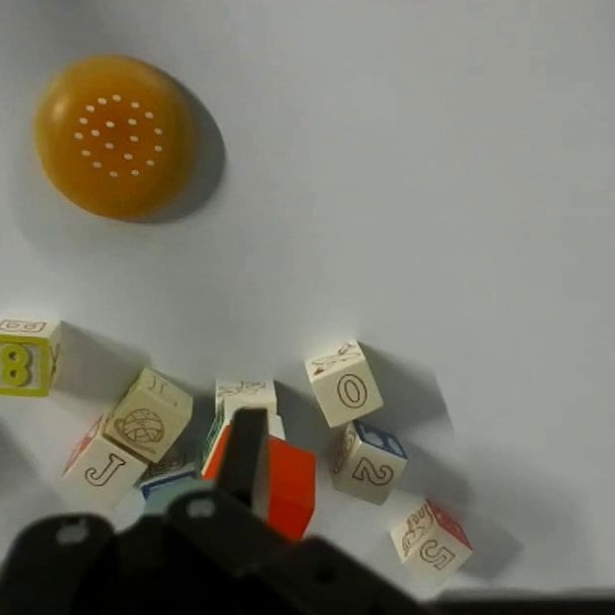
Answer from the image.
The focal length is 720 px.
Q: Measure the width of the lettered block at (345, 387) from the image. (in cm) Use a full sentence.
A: The true width of the lettered block at (345, 387) is 3 centimetres.
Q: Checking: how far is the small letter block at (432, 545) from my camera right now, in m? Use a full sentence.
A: Along the camera's viewing axis, the small letter block at (432, 545) is 0.41 metres out.
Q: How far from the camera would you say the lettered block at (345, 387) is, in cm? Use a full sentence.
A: In camera coordinates, the lettered block at (345, 387) has a depth of 37 centimetres.
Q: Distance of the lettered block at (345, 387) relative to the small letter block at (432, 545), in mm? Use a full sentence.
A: The actual distance between the small letter block at (432, 545) and the lettered block at (345, 387) is close to 109 millimetres.
